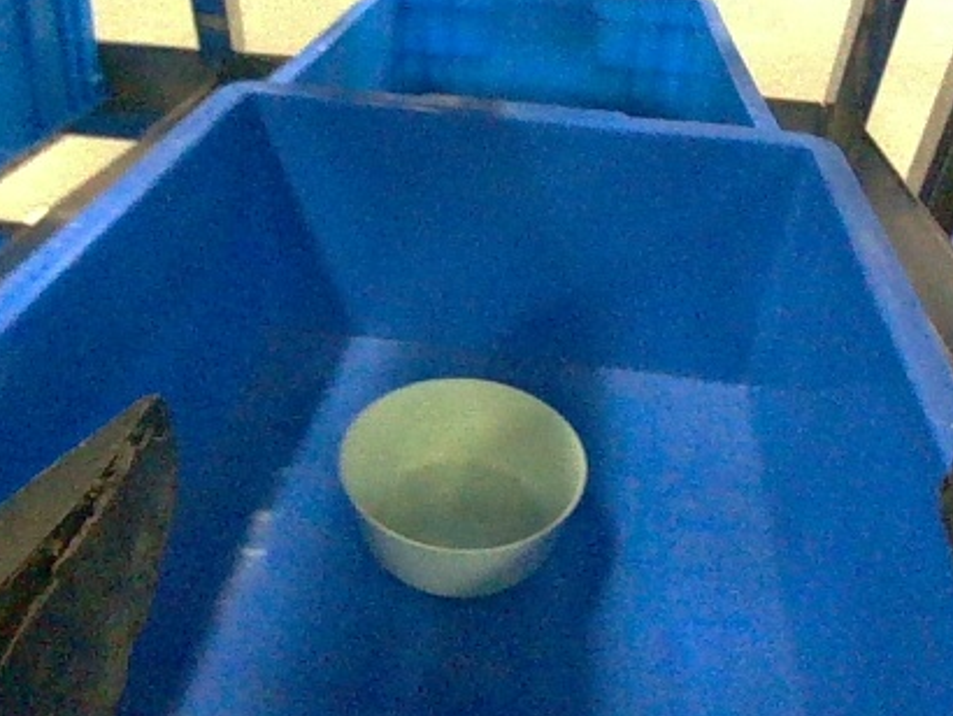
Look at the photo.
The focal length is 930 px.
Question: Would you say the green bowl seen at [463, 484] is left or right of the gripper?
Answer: Left

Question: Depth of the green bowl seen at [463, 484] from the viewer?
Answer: 49.9 centimeters

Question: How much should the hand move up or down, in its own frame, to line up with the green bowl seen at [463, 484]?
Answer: Down: 30.1 centimeters

